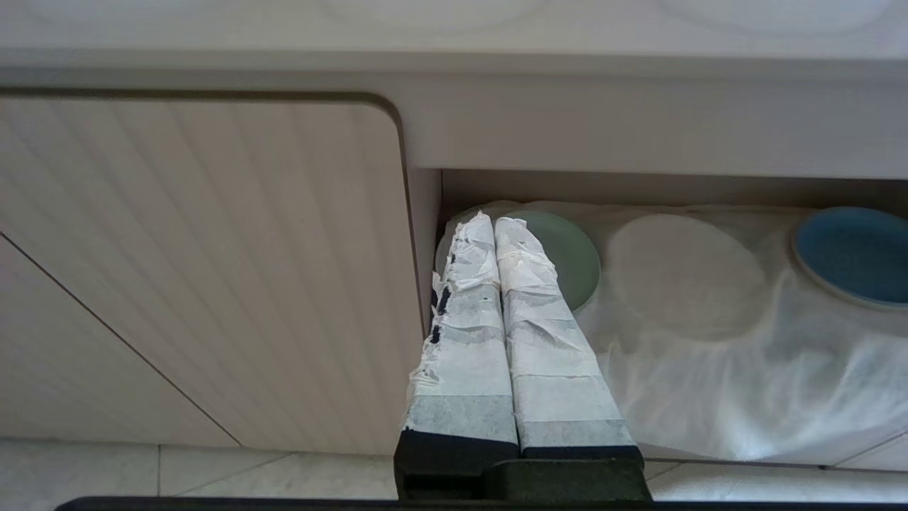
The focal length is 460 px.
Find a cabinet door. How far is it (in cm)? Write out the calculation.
Pixel: (199, 270)
Endpoints: (46, 270), (413, 278)
Apparent size = √((413 − 46)² + (278 − 270)²) = 367 px
Actual size ≈ 37.8 cm
Distance from the camera = focal length × actual size ÷ apparent size = 460 × 37.8 ÷ 367 = 47.4 cm
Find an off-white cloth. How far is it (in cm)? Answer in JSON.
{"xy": [709, 355], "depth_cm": 61.3}
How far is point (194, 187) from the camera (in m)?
0.37
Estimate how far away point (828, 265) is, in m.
0.66
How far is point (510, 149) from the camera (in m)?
0.34
